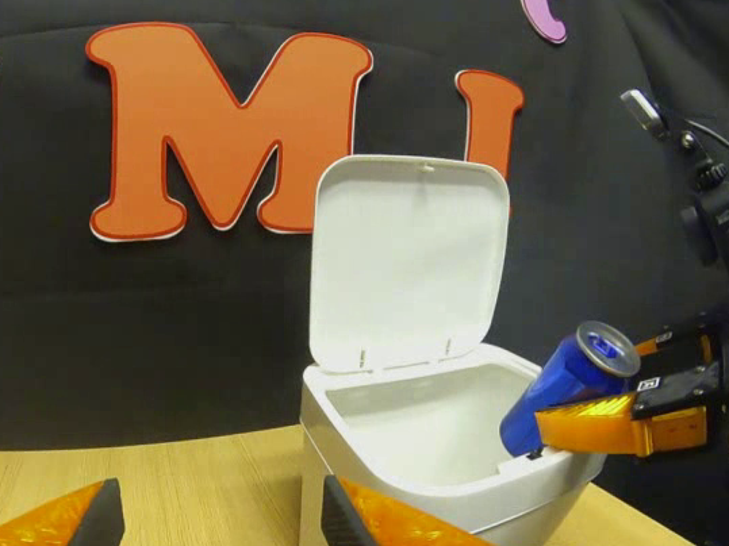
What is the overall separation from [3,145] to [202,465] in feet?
1.862

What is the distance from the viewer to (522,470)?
8.55 inches

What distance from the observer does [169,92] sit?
1.416 feet

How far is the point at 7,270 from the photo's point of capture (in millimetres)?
391

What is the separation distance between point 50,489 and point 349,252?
1.744ft

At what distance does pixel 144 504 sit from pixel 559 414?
499mm

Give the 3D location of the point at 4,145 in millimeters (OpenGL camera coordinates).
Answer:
(-392, 183, -349)

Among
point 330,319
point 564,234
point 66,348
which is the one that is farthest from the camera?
point 564,234

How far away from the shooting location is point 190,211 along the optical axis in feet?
1.616

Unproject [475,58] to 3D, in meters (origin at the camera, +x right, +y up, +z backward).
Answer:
(0.215, 0.393, -0.628)

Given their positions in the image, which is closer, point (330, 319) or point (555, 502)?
point (555, 502)

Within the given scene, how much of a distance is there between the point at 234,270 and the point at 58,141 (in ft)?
0.965

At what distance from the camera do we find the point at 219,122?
0.473 m

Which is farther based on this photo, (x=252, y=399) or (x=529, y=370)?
(x=252, y=399)

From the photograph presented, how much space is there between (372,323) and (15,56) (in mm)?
519

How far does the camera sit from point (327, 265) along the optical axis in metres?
0.344

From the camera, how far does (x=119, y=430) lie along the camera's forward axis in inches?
21.02

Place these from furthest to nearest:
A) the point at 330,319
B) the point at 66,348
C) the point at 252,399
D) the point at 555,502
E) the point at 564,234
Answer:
the point at 564,234, the point at 252,399, the point at 66,348, the point at 330,319, the point at 555,502

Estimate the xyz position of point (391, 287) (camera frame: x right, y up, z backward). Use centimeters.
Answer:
(2.3, -1.3, -36.7)

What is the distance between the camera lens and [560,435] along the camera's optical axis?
0.235 meters

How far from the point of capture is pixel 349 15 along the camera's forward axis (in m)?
0.509

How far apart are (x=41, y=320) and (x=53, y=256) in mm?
103

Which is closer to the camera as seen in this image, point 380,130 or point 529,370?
point 529,370
